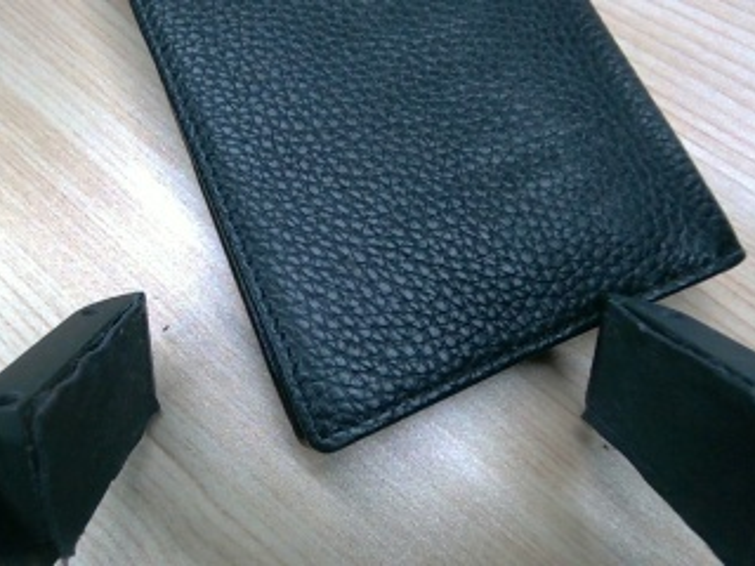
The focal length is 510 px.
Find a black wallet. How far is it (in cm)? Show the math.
Location: (451, 182)
Endpoints: (221, 231), (618, 50)
Apparent size = √((618 - 221)² + (231 - 50)²) = 436 px
Physical size ≈ 8.4 cm
Depth = focal length · physical size / apparent size = 510 · 8.4 / 436 = 9.8 cm
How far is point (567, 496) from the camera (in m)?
0.095
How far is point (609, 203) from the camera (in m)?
0.089
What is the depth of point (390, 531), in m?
0.092
